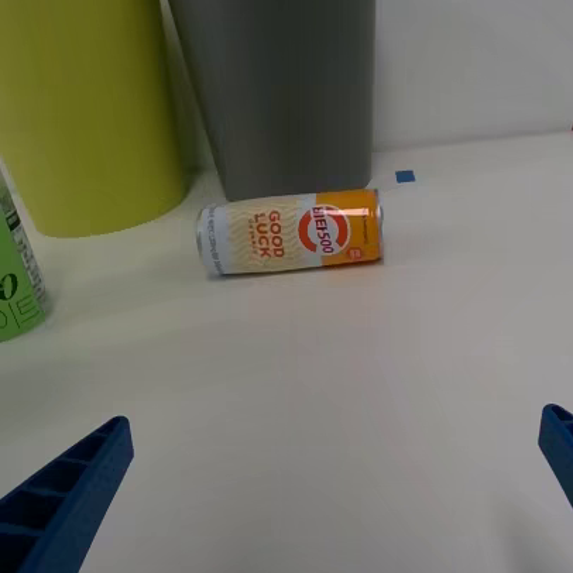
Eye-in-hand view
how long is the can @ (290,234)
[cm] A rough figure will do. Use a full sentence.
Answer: The longest visible dimension of the can @ (290,234) is 13 centimeters.
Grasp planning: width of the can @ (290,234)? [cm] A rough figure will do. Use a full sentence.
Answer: Side to side, the width of the can @ (290,234) is about 5 centimeters.
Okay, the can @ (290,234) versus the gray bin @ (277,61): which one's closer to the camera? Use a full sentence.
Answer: Of the can @ (290,234) and the gray bin @ (277,61), nearest the camera position is the can.
